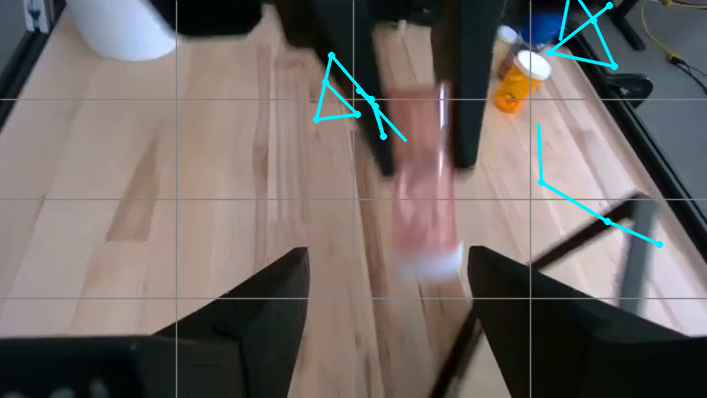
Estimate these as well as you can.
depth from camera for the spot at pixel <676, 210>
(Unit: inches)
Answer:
17.5
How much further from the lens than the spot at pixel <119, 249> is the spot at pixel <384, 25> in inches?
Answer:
9.3
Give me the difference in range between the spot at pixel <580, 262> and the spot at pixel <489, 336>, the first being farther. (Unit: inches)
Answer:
11.1
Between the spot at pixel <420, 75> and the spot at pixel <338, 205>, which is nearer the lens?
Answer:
spot at pixel <338, 205>
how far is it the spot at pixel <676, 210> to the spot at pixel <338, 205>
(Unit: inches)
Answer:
16.9
